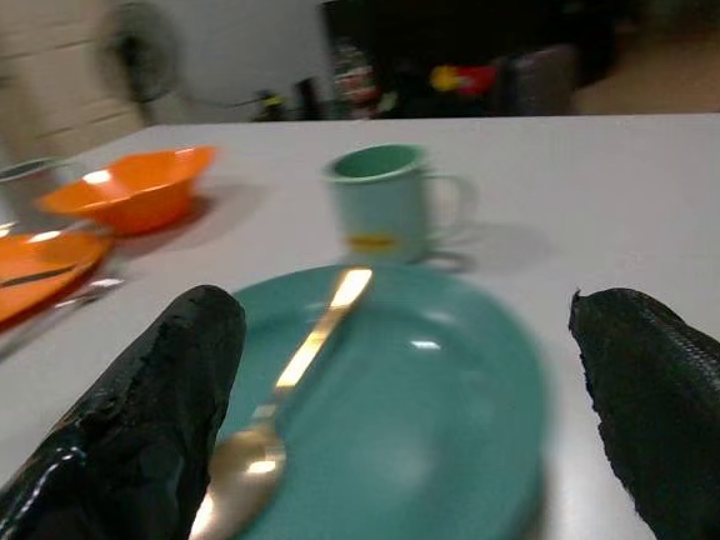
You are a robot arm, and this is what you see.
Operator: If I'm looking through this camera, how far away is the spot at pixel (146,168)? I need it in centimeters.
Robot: About 61.4 centimeters.
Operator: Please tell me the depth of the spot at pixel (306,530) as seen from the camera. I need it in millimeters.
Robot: About 200 millimeters.
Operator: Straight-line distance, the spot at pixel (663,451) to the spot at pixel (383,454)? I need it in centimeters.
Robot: About 16.7 centimeters.
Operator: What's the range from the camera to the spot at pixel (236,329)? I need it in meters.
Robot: About 0.095 meters.
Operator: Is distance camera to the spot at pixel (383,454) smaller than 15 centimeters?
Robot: Nope.
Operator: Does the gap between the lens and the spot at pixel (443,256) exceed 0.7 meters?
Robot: Nope.
